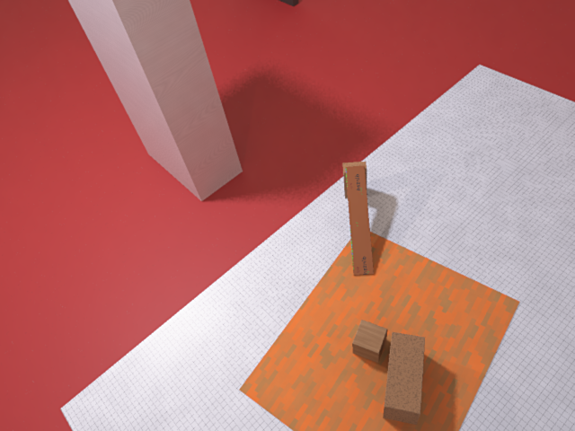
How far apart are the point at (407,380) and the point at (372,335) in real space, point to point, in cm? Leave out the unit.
10.4

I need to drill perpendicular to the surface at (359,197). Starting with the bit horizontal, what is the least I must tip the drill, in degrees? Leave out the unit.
67

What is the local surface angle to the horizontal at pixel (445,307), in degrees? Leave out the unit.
0

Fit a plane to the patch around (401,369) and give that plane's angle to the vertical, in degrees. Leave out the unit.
90

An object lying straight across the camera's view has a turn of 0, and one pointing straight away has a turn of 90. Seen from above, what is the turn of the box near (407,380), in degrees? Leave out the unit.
77

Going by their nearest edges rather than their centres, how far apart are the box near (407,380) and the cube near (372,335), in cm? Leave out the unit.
1.1

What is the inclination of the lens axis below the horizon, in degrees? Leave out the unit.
51

